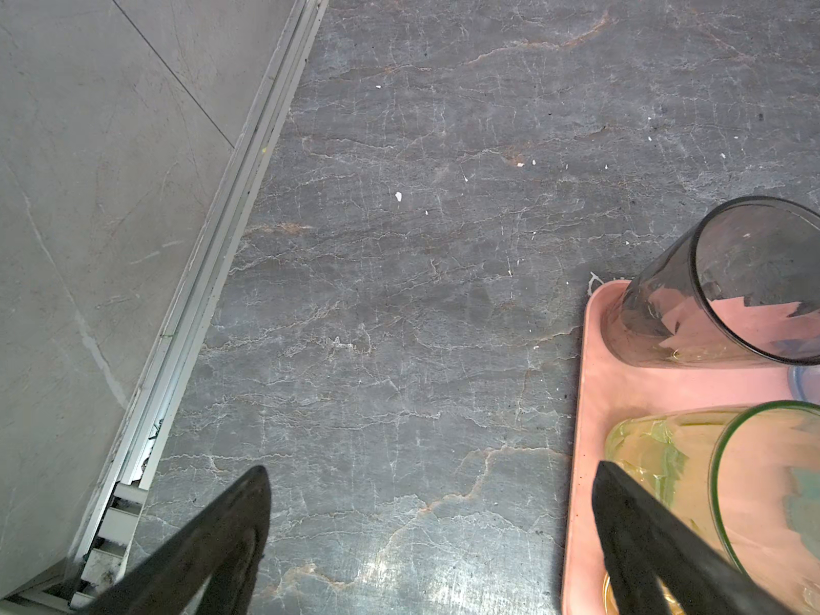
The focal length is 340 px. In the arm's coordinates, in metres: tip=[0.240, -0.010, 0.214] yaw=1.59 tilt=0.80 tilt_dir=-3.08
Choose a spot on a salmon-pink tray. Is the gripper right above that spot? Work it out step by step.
Salmon-pink tray: at (622, 391)
Spot straight below the gripper: (442, 444)
Gap right in the picture ≈ 0.153 m
Gap up in the picture ≈ 0.037 m
Picture right, in the arm's axes = (cos(yaw), sin(yaw)) = (cos(1.59), sin(1.59)) = (-0.019, 1.000)
Picture up, in the arm's axes = (-sin(yaw), cos(yaw)) = (-1.000, -0.019)
Move = gap right × picture right + gap up × picture up = 0.153 × (-0.019, 1.000) + 0.037 × (-1.000, -0.019) = (-0.040, 0.152) m
Goal = tip + move = (0.240, -0.010) + (-0.040, 0.152) = (0.200, 0.142) m
Distance to move = √((-0.040)² + 0.152²) = 0.157 m
Lined up (within 0.02 m)? 0.157 ≥ 0.02, so no
